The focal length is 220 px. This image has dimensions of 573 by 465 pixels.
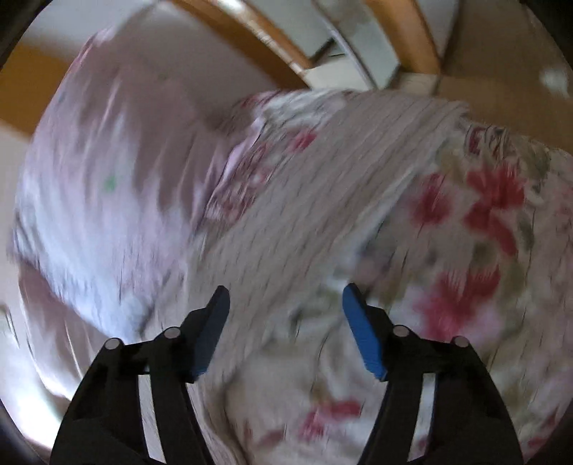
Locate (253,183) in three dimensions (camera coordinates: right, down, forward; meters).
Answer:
(-0.032, -0.047, 0.208)

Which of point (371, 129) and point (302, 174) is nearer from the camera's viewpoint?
point (371, 129)

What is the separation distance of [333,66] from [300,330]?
1.538 metres

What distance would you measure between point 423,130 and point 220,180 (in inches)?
8.50

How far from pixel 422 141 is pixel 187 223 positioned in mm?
272

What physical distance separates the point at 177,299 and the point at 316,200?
0.209m

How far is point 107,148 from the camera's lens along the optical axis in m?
0.197

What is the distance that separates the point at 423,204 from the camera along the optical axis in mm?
99

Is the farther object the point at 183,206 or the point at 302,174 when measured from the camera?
the point at 183,206

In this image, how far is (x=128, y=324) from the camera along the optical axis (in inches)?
11.37

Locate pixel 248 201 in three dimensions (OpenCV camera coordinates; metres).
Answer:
(-0.035, -0.029, 0.204)

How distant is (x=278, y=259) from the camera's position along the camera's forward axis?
15.6 centimetres

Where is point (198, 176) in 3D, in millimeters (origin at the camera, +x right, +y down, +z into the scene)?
(-110, -70, 257)

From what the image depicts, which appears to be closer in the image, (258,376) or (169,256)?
(258,376)

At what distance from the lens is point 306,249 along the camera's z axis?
5.59 inches

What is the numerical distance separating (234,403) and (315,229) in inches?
5.82

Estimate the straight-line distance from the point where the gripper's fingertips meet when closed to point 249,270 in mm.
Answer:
52

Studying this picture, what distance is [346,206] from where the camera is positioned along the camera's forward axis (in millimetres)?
132

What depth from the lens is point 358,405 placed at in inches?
3.18

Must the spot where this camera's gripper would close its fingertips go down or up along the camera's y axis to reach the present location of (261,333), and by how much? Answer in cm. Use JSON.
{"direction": "down", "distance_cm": 3.2}

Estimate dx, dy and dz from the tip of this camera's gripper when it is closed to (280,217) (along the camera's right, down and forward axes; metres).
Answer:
(-0.005, -0.048, 0.040)

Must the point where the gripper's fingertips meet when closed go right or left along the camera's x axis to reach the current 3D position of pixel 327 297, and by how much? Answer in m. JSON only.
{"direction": "right", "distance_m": 0.022}

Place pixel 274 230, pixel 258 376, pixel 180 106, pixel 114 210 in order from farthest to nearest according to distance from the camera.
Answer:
pixel 180 106
pixel 114 210
pixel 274 230
pixel 258 376

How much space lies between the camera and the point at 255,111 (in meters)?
0.262

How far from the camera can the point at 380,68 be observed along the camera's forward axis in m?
0.881

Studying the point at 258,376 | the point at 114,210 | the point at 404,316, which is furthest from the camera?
the point at 114,210

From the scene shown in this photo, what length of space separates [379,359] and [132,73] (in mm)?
422
